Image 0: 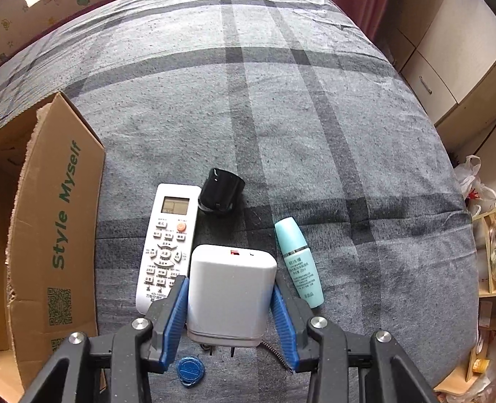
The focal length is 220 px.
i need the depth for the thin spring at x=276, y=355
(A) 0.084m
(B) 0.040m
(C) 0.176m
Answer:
(C) 0.176m
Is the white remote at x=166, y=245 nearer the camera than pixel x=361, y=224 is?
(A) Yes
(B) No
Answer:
(A) Yes
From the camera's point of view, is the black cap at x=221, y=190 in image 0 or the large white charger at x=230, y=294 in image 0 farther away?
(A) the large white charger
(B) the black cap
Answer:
(B) the black cap
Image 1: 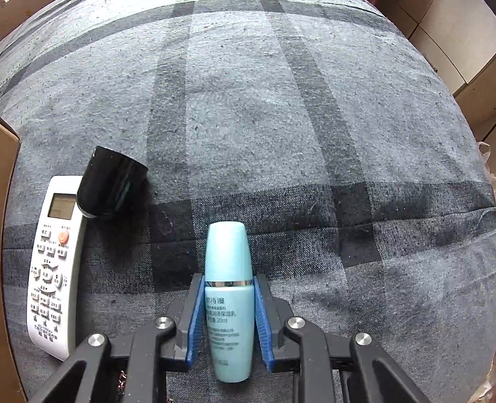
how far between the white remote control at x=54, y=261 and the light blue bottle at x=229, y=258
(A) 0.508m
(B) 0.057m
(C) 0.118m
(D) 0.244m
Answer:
(C) 0.118m
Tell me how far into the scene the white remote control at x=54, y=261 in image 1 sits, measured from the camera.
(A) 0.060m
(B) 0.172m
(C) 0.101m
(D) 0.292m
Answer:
(C) 0.101m
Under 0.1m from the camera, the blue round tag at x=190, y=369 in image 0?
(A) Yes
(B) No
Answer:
(B) No
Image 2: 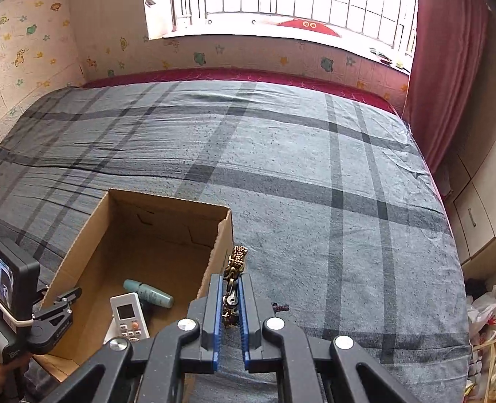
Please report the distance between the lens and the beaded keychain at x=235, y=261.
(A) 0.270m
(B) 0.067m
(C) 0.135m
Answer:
(C) 0.135m
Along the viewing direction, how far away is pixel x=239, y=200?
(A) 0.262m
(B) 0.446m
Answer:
(B) 0.446m
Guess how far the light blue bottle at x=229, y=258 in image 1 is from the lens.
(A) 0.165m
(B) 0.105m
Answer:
(B) 0.105m
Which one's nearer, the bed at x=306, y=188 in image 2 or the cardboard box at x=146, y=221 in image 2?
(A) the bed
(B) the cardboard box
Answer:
(B) the cardboard box
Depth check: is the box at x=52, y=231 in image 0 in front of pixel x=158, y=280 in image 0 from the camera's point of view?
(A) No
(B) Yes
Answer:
(B) Yes
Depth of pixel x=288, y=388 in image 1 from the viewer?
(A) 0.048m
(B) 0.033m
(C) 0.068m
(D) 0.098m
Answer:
(D) 0.098m
